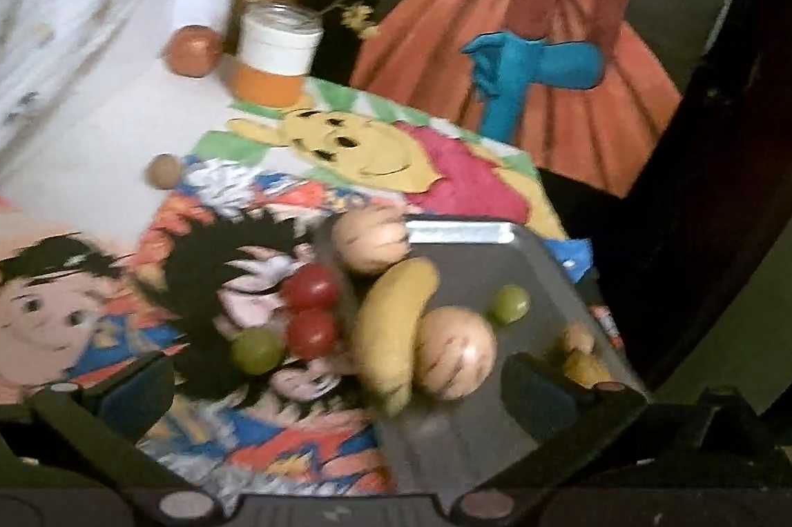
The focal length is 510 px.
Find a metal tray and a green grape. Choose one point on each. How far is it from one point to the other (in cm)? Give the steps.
Metal tray: at (441, 450), depth ≈ 25.8 cm
Green grape: at (257, 347), depth ≈ 26.0 cm
Gap in the image plane ≈ 11.5 cm
Depth gap = 26.0 − 25.8 = 0.2 cm
Straight-line distance = √(gap in the image plane² + depth gap²) = √(11.5² + 0.2²) = 11.5 cm
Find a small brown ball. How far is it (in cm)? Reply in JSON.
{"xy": [192, 54], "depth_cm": 53.7}
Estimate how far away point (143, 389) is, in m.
0.115
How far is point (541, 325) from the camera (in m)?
0.359
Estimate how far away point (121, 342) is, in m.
0.254
